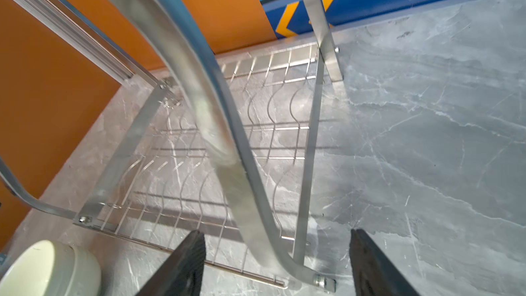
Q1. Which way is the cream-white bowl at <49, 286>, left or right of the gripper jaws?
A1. Left.

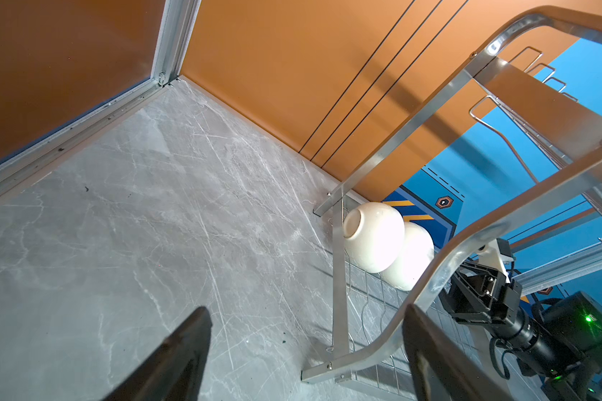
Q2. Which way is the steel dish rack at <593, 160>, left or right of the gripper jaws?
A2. Right.

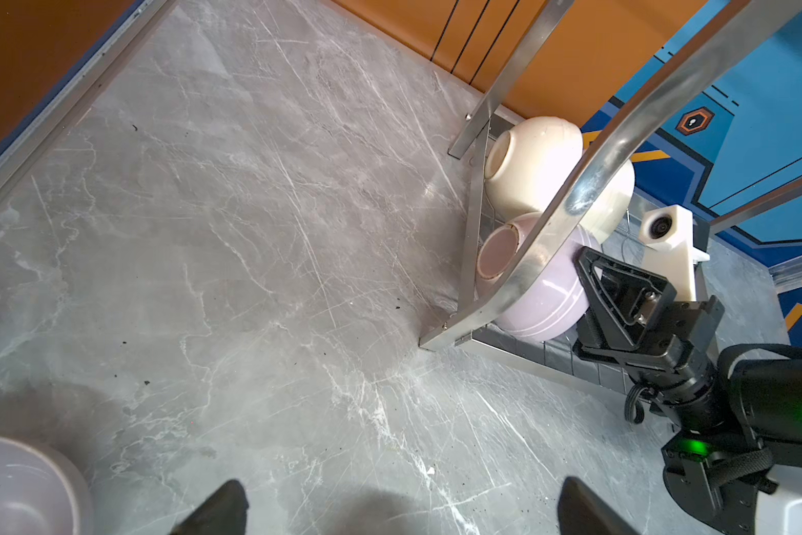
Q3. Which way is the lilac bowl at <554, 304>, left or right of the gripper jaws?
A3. Right.

